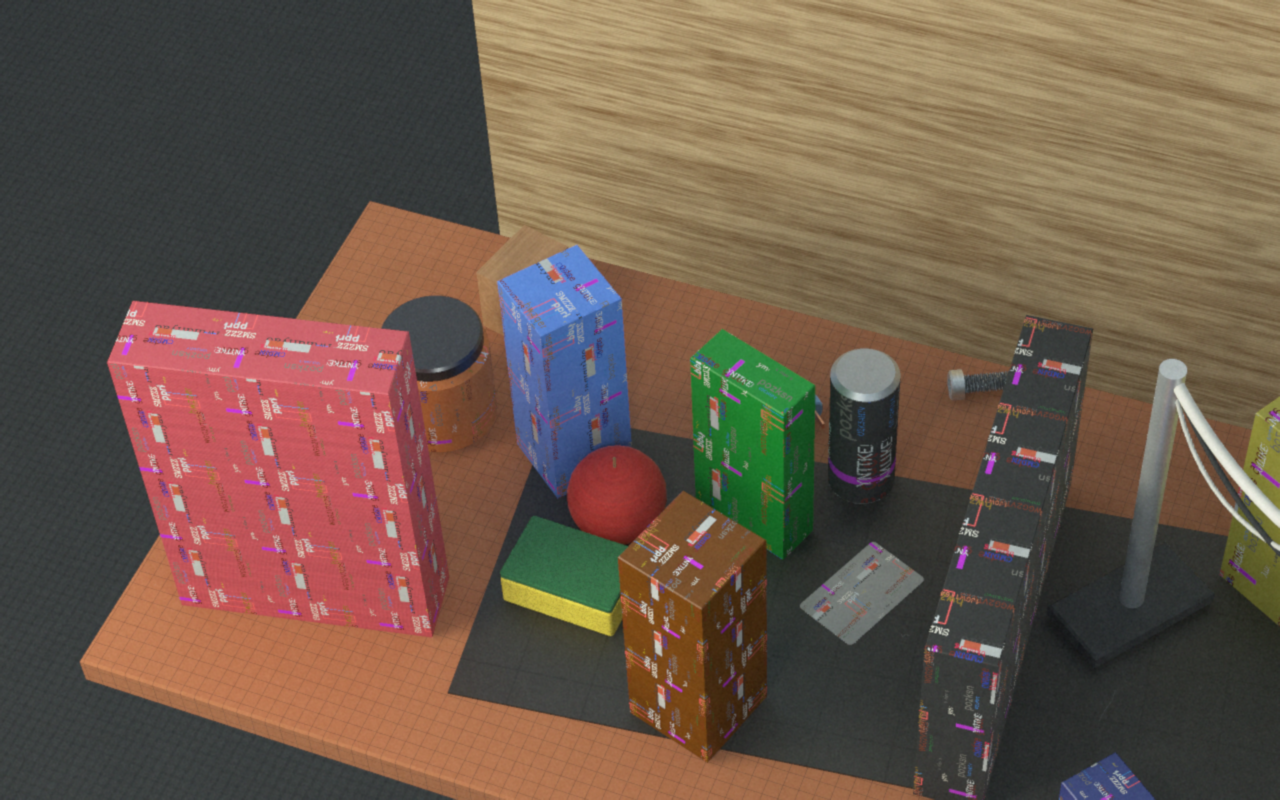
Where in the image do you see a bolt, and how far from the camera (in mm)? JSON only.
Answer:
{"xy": [973, 383], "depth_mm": 2079}

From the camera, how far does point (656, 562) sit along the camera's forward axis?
1751mm

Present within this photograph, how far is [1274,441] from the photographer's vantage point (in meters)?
1.813

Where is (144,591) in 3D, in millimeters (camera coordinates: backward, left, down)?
(-1999, 388, 150)

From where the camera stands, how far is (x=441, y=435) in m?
2.053

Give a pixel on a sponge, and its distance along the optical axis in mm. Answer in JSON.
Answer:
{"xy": [565, 575], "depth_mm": 1944}

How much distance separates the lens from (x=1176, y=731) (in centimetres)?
187.5

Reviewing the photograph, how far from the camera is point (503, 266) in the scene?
6.945 feet

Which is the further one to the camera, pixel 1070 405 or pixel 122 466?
pixel 122 466

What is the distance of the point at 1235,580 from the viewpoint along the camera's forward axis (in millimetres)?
1949

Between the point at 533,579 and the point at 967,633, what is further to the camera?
the point at 533,579

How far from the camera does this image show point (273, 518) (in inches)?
73.82

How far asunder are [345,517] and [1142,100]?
0.799 meters

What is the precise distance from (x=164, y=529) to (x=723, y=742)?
0.447m

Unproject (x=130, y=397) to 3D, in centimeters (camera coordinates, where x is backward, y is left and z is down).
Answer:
(-179.3, 35.8, -0.2)

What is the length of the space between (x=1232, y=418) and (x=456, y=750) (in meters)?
0.921

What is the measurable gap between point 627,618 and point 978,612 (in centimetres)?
25.1

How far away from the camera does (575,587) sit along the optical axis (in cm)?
193.7

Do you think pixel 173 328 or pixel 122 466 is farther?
pixel 122 466
